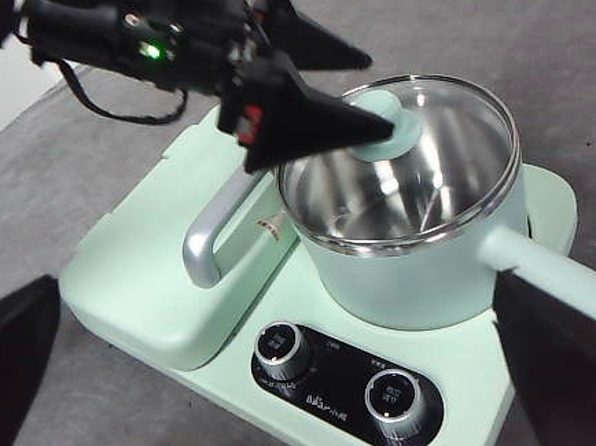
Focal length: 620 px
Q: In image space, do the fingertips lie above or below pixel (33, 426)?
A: Above.
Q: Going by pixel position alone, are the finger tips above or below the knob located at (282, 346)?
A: Above.
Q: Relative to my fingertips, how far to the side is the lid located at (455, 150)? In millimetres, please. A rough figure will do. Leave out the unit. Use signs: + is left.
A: -113
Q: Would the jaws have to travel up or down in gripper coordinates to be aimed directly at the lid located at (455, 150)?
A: down
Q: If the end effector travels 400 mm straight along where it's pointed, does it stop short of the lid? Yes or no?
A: No.
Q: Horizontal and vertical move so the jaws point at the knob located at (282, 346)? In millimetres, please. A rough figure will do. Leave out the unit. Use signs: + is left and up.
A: [-4, -198]
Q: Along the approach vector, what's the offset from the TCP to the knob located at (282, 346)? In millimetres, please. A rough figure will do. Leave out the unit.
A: 226
